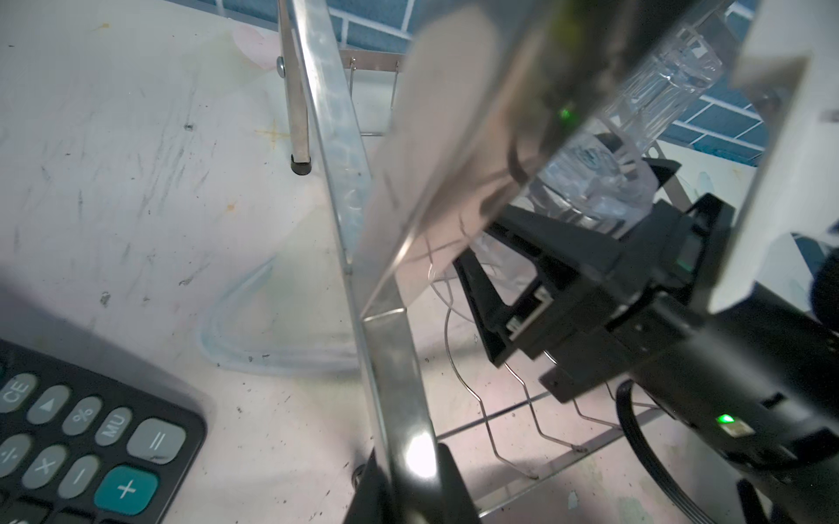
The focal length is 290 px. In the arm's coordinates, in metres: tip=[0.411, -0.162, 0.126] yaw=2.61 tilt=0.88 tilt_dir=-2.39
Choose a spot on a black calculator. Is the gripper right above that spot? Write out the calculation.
Black calculator: pixel (100, 446)
Where the gripper would land: (406, 457)
Error right in the image ≈ -0.126 m
Error up in the image ≈ -0.001 m
Image right, in the arm's axes = (cos(yaw), sin(yaw)) = (cos(2.61), sin(2.61)) = (-0.862, 0.507)
Image up, in the arm's axes = (-sin(yaw), cos(yaw)) = (-0.507, -0.862)
Move = error right × image right + error up × image up = -0.126 × (-0.862, 0.507) + (-0.001) × (-0.507, -0.862) = (0.109, -0.063) m
Goal = tip + move = (0.411, -0.162) + (0.109, -0.063) = (0.520, -0.225) m
Length of the move = √(0.109² + (-0.063)²) = 0.126 m
Lined up (within 0.02 m)? 0.126 ≥ 0.02, so no
